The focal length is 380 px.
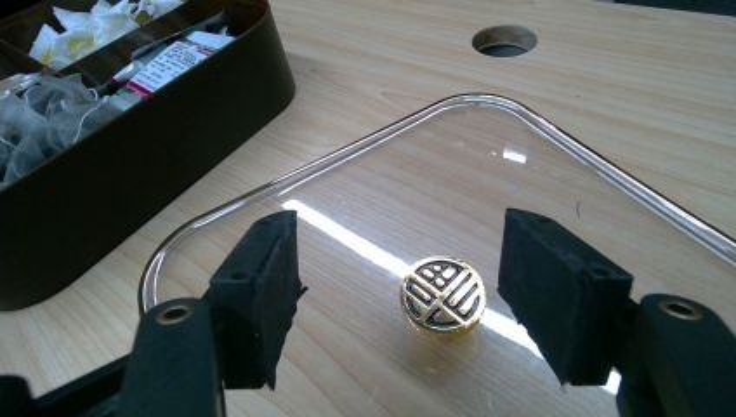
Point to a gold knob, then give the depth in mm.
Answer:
(443, 292), 146 mm

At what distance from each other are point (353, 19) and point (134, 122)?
0.781ft

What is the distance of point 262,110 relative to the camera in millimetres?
270

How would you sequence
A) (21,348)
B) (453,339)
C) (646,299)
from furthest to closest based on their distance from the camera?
(21,348) → (453,339) → (646,299)

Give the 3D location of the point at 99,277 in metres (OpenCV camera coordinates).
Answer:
(-0.153, 0.039, 0.215)

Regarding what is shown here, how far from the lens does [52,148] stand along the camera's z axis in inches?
8.43

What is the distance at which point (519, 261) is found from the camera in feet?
0.306

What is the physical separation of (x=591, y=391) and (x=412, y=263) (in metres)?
0.089

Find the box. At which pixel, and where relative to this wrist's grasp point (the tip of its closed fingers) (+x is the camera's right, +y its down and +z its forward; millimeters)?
(174, 112), offset (-121, -65, 107)

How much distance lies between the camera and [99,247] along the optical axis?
0.715 ft

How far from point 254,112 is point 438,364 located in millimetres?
203

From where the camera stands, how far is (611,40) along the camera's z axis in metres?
0.282

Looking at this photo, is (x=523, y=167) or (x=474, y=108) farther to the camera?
(x=474, y=108)

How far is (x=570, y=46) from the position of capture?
0.936 feet

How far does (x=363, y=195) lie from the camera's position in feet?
0.734

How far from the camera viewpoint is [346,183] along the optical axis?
0.232 metres

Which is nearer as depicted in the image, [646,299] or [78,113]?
[646,299]

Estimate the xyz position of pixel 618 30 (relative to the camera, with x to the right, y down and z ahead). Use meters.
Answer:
(0.195, -0.138, 0.288)

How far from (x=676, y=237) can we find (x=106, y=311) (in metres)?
0.291
